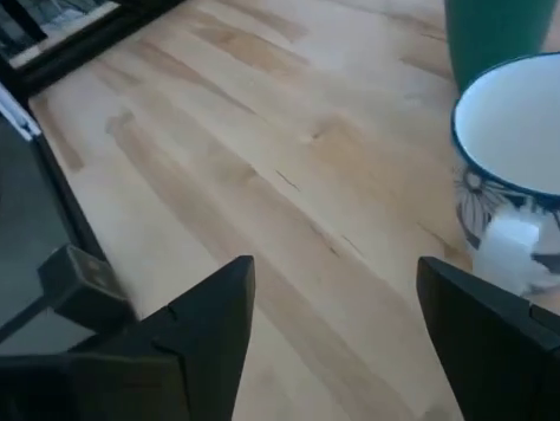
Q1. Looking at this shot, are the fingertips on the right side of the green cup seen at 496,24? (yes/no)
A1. No.

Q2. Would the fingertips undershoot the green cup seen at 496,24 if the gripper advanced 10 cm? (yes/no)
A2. Yes.

